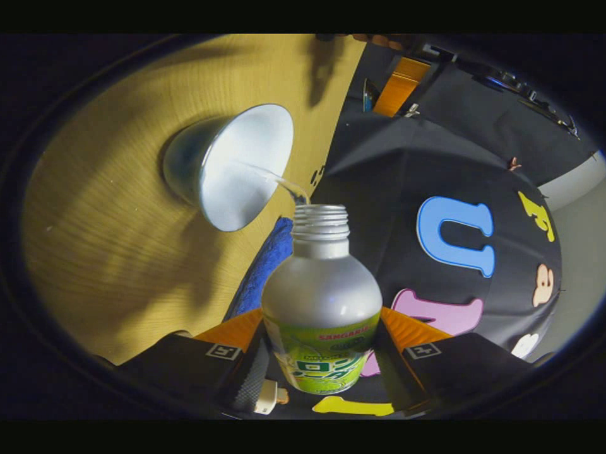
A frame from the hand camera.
Tell me the distance from the viewpoint to pixel [426, 228]. 496 millimetres
Which has the larger distance to the camera, pixel [315, 322] or pixel [410, 230]? pixel [410, 230]
is pixel [303, 376] more distant from the lens than pixel [403, 240]
Yes or no? no
